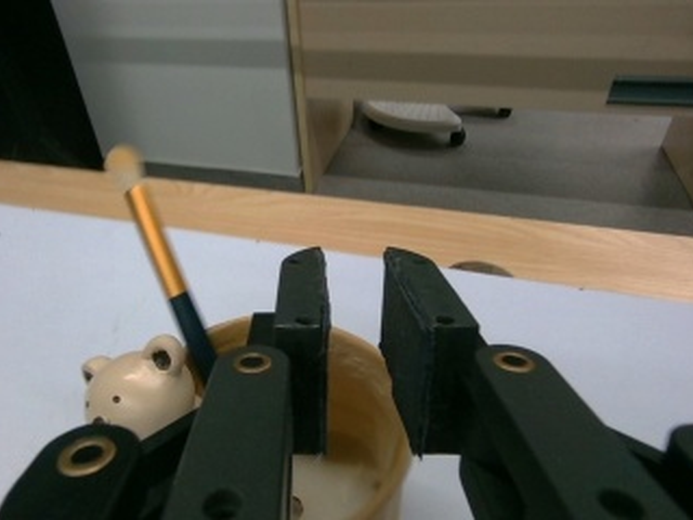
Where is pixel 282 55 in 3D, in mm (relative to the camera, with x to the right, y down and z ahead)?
(-174, -552, 1258)

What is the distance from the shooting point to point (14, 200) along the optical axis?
41.4cm

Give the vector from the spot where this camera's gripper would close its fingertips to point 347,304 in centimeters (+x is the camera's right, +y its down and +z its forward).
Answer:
(-0.1, 1.9, 15.7)

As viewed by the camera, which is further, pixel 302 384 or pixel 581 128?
pixel 581 128

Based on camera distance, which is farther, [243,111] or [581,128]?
[581,128]

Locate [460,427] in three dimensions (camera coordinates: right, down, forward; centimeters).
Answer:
(1.9, 2.8, 8.1)

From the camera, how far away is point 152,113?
56.16 inches

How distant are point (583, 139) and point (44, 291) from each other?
1.884m

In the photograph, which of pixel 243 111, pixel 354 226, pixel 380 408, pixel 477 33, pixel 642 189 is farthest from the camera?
pixel 642 189

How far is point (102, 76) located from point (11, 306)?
135.9 centimetres

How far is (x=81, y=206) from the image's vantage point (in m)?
0.398

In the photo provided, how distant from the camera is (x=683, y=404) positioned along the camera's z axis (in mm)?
217

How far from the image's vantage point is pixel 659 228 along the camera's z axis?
4.371 ft

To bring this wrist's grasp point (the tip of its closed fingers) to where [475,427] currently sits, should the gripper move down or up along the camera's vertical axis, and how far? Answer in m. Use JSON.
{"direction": "down", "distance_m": 0.020}

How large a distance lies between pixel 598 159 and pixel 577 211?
36.9cm

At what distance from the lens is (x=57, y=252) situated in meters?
0.316

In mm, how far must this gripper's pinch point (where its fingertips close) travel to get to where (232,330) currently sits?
57

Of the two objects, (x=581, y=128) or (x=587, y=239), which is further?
(x=581, y=128)

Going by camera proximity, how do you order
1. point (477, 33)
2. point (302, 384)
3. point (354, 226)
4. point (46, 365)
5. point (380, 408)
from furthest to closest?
point (477, 33) → point (354, 226) → point (46, 365) → point (380, 408) → point (302, 384)

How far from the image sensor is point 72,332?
0.256 meters

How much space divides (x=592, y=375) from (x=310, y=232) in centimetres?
21.0

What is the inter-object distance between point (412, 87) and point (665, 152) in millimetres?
983

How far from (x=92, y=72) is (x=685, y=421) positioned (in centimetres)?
161.3

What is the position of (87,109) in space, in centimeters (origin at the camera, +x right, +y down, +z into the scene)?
(-83.3, -48.5, 145.2)

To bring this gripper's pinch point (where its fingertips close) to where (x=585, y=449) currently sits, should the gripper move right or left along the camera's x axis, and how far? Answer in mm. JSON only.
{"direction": "right", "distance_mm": 26}

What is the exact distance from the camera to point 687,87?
44.47 inches

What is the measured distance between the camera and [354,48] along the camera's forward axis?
1250 mm
